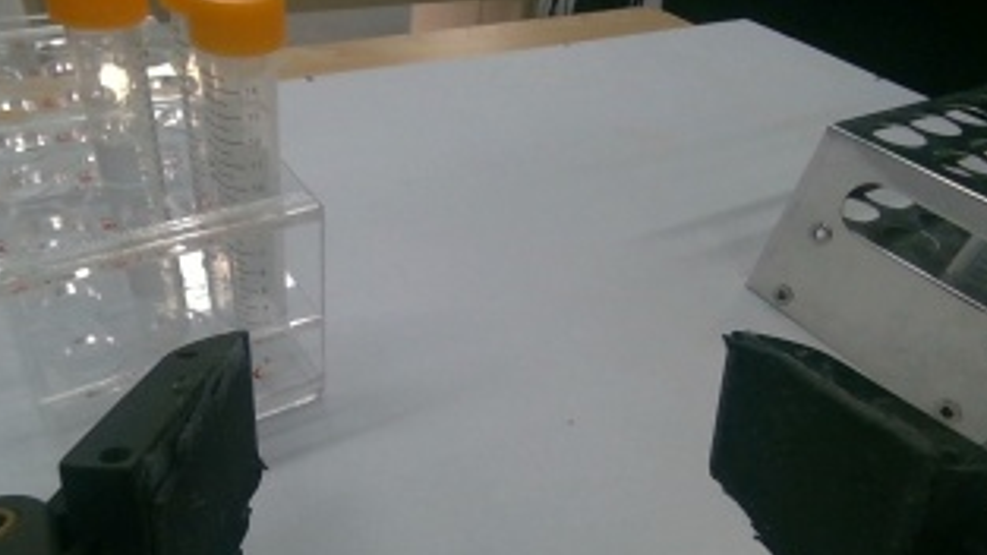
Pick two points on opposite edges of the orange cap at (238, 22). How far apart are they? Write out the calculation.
Real span ≈ 2.0 cm
Edge pixels: (187, 22), (285, 22)
Span in pixels = 285 - 187 = 98 px
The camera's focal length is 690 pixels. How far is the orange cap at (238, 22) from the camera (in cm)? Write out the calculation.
Depth = focal length * real span / span in pixels = 690 * 2.0 / 98 = 14.1 cm
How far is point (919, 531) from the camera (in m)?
0.067
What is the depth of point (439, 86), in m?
0.414
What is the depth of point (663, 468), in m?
0.218
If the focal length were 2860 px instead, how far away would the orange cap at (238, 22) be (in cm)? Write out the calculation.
Depth = focal length * real span / span in pixels = 2860 * 2.0 / 98 = 58.4 cm
